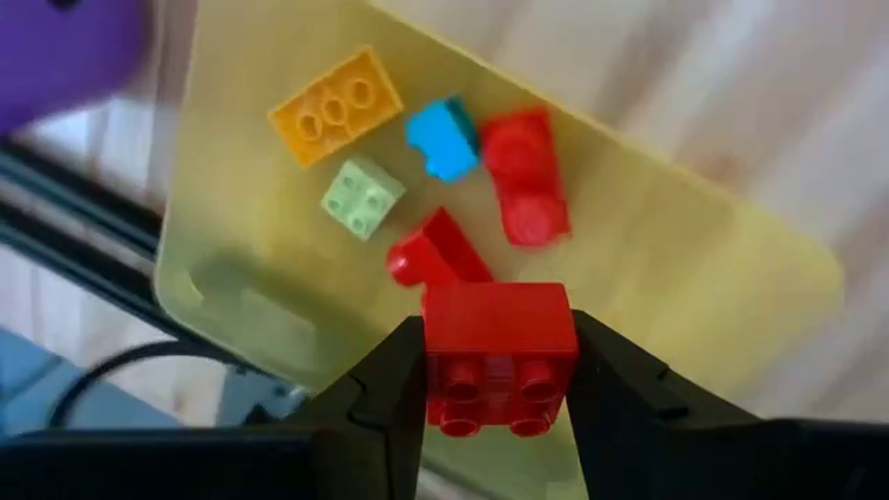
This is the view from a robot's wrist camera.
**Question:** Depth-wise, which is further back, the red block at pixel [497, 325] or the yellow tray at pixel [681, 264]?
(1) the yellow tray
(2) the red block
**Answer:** (1) the yellow tray

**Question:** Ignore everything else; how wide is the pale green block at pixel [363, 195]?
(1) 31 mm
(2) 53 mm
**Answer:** (1) 31 mm

